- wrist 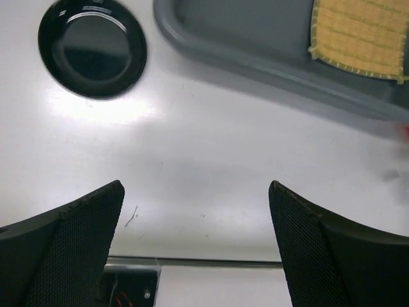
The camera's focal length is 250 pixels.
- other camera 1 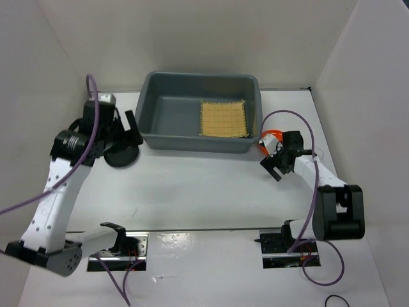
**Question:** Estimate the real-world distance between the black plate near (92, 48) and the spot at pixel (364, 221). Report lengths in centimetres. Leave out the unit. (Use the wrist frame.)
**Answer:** 62.2

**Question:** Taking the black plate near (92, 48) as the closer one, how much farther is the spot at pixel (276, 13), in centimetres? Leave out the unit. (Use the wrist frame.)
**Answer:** 5.8

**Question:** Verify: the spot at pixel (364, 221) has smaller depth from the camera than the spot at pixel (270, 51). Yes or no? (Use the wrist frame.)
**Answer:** no

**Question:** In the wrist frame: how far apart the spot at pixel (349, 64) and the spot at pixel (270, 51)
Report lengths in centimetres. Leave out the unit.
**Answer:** 16.1

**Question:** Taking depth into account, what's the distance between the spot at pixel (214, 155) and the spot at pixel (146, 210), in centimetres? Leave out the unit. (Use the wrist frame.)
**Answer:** 15.1

